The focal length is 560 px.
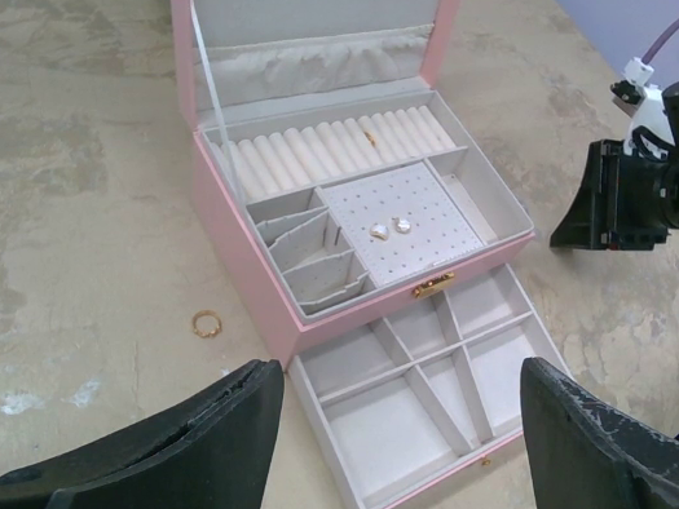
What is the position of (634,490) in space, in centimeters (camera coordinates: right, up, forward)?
(3.7, -3.0, 6.4)

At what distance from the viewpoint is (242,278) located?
16.76 inches

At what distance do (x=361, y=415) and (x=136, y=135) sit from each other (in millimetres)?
304

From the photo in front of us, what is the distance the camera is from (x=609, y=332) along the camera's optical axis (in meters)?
0.53

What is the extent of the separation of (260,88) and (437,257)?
7.36 inches

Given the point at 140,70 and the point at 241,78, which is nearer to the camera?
the point at 241,78

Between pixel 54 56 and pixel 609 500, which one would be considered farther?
pixel 54 56

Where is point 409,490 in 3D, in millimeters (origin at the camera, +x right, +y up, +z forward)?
(48, -161, 369)

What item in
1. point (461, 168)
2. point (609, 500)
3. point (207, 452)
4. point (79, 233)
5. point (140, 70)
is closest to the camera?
point (609, 500)

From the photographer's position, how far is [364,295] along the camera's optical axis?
1.246ft

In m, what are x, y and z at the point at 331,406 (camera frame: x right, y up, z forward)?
(-0.005, -0.112, 0.411)

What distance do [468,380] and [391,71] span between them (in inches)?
10.97

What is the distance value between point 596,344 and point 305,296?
302mm

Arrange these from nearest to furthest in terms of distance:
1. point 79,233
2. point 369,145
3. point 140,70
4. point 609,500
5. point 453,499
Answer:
point 609,500 < point 453,499 < point 79,233 < point 369,145 < point 140,70

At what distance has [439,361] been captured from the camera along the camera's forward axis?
45.1 centimetres

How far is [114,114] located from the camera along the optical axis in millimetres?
513

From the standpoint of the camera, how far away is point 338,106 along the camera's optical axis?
47.5 cm

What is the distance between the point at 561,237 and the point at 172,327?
0.37m

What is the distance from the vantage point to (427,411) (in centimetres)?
42.6

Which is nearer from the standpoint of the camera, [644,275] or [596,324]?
[596,324]

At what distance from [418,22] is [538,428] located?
0.44 meters

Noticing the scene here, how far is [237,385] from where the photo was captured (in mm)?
121

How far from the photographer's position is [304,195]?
1.402 feet
